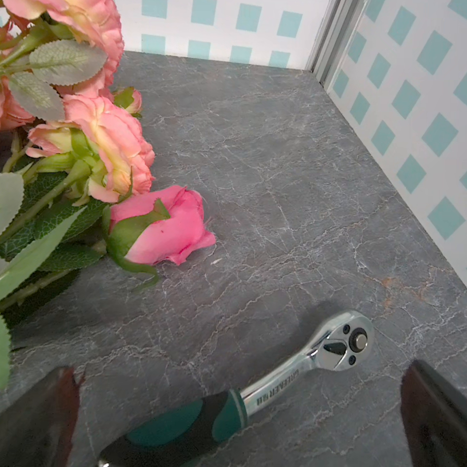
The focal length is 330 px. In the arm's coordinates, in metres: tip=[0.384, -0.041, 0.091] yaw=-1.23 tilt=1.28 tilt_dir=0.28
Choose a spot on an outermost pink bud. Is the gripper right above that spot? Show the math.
Outermost pink bud: pixel (161, 226)
Going straight down, the gripper lands at: (204, 449)
Error right in the image ~ -0.035 m
Error up in the image ~ 0.090 m
Image right, in the arm's axes = (cos(yaw), sin(yaw)) = (cos(-1.23), sin(-1.23)) = (0.334, -0.942)
Image up, in the arm's axes = (-sin(yaw), cos(yaw)) = (0.942, 0.334)
Move = error right * image right + error up * image up = -0.035 * (0.334, -0.942) + 0.090 * (0.942, 0.334) = (0.073, 0.063) m
Target = tip + move = (0.384, -0.041) + (0.073, 0.063) = (0.457, 0.022) m
Length of the move = sqrt(0.073**2 + 0.063**2) = 0.096 m
Lined up (within 0.02 m)? 0.096 >= 0.02, so no
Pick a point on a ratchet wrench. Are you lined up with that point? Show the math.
Ratchet wrench: pixel (230, 408)
Going straight down, the gripper lands at: (204, 449)
Error right in the image ~ 0.010 m
Error up in the image ~ 0.014 m
Image right, in the arm's axes = (cos(yaw), sin(yaw)) = (cos(-1.23), sin(-1.23)) = (0.334, -0.942)
Image up, in the arm's axes = (-sin(yaw), cos(yaw)) = (0.942, 0.334)
Move = error right * image right + error up * image up = 0.010 * (0.334, -0.942) + 0.014 * (0.942, 0.334) = (0.017, -0.005) m
Target = tip + move = (0.384, -0.041) + (0.017, -0.005) = (0.401, -0.046) m
Length of the move = sqrt(0.017**2 + (-0.005)**2) = 0.018 m
Lined up (within 0.02 m)? 0.018 < 0.02, so yes
